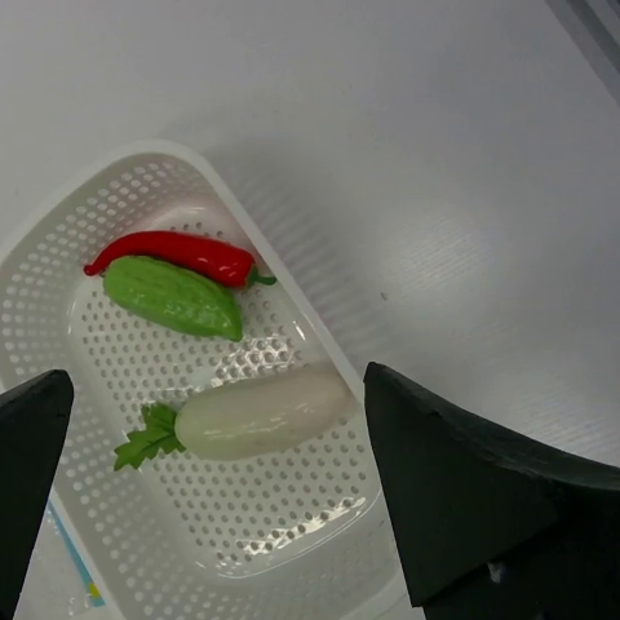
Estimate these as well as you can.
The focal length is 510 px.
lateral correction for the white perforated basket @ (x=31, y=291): Left
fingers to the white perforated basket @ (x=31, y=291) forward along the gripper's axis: 21.2 centimeters
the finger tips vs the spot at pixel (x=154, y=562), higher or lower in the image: Higher
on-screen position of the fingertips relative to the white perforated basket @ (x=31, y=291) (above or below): Below
